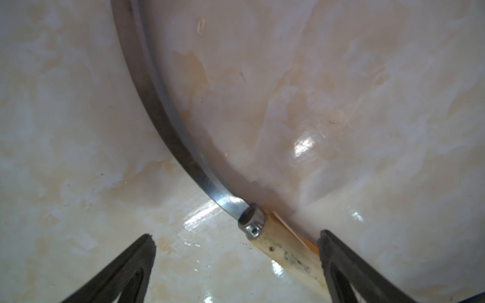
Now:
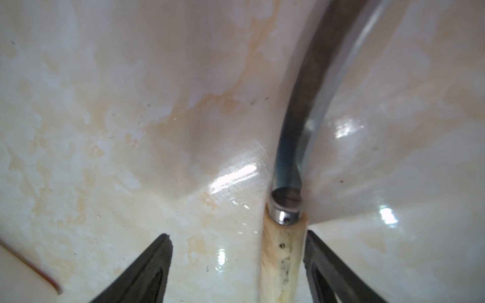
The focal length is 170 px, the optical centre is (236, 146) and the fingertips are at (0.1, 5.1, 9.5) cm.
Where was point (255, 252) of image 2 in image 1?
[213, 285]
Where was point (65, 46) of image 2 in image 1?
[20, 136]
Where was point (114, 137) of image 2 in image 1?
[69, 205]
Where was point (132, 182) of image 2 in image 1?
[89, 242]
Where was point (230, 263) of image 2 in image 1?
[194, 301]
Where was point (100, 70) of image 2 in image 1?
[55, 152]
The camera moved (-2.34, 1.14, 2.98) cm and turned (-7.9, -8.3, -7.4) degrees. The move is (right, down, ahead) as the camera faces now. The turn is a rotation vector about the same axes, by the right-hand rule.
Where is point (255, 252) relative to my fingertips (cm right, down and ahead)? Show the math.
Match in image 1: (213, 285)
Lens distortion: small
With the camera's turn undone = (213, 285) rotated by (7.9, 8.3, 7.4) degrees = (224, 246)
Parallax in x = 224 − 255 = -31 px
Pixels from centre = 224 − 236 = -12 px
Depth = (focal length × move right − pixels from centre × move ahead) / parallax = (170 × (-2.34) − (-12) × 2.98) / (-31) = (-397.8 − (-35.76)) / (-31) = -362.04 / (-31) = 11.7 cm
Right of the camera ≈ 1.3 cm
Down from the camera ≈ 6.8 cm
Offset = (right, down, depth) − fingertips = (1.3, 6.8, 11.7) − (0.1, 5.1, 9.5) = (1.2, 1.7, 2.2) cm
Between the fingers? no
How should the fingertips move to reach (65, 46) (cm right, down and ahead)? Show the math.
Match in image 1: (20, 136)
Lens distortion: small, but non-square pixels can throw off triangulation
Depth by eye ≈ 8.7 cm
Right of the camera ≈ -8.9 cm
Down from the camera ≈ -4.8 cm
Offset = (right, down, depth) − fingertips = (-8.9, -4.8, 8.7) − (0.1, 5.1, 9.5) = (-9.0, -9.9, -0.8) cm
Between the fingers? no
